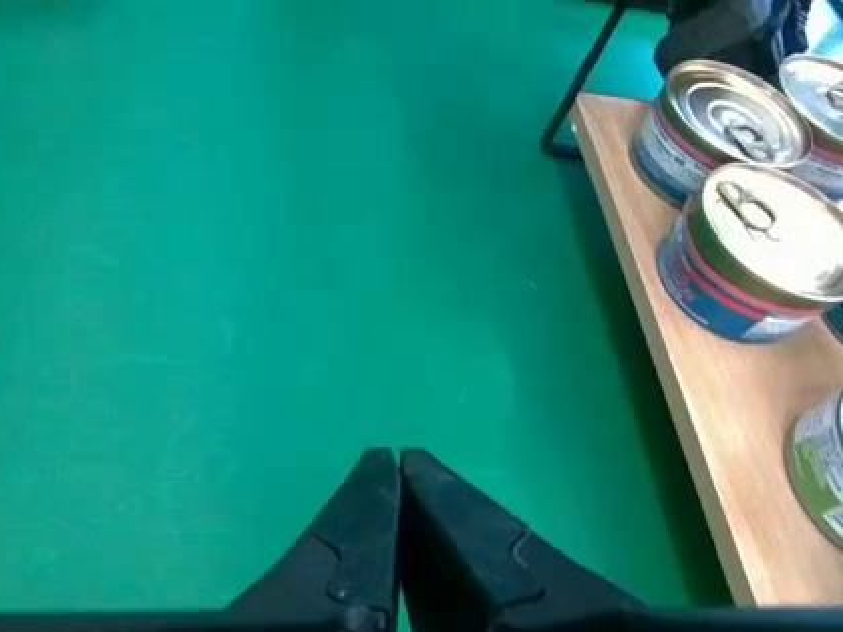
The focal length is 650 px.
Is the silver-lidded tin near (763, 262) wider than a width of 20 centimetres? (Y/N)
N
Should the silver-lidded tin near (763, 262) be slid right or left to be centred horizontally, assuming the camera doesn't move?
left
